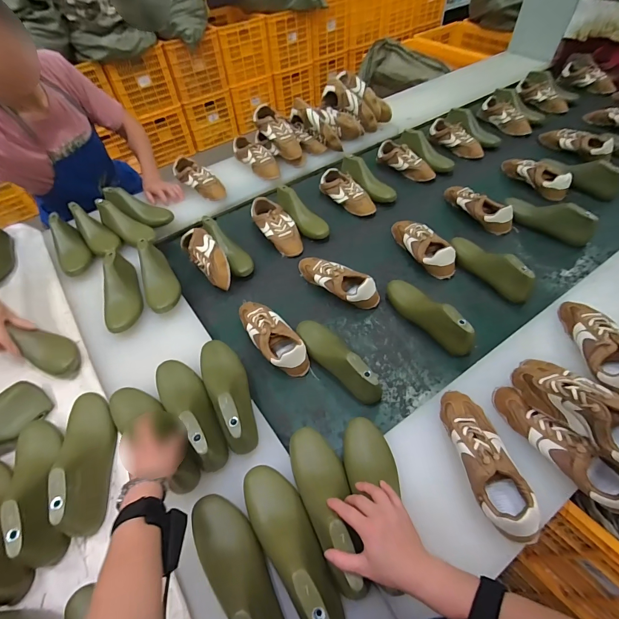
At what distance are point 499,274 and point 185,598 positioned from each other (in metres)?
0.889

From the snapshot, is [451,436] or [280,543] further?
[451,436]

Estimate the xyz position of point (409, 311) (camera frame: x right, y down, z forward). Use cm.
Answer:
(23.1, 0.8, 78.3)

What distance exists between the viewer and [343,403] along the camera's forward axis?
677 millimetres

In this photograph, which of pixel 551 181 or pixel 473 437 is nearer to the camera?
pixel 473 437

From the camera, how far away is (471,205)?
994mm

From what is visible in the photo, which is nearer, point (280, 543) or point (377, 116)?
point (280, 543)

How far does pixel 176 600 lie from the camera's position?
0.448m

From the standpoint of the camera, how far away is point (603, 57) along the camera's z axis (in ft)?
5.557

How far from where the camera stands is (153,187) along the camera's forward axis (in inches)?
44.08

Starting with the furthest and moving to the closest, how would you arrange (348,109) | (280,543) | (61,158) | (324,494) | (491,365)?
(348,109)
(61,158)
(491,365)
(324,494)
(280,543)

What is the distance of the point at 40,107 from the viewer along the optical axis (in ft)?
3.141

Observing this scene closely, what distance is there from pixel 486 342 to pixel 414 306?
0.170 m

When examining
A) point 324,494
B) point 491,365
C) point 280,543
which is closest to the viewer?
point 280,543

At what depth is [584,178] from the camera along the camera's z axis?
1040 millimetres

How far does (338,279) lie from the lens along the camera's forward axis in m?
0.822

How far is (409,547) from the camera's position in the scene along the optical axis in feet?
1.252

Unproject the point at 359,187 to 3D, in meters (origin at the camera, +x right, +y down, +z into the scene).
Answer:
(0.160, -0.382, 1.099)

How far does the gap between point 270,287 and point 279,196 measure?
35.2cm

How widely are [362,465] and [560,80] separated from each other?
2050mm

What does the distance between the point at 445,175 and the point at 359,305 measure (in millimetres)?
670

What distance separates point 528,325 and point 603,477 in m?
0.302

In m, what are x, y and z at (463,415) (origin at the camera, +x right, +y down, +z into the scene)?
(0.264, 0.183, 0.568)
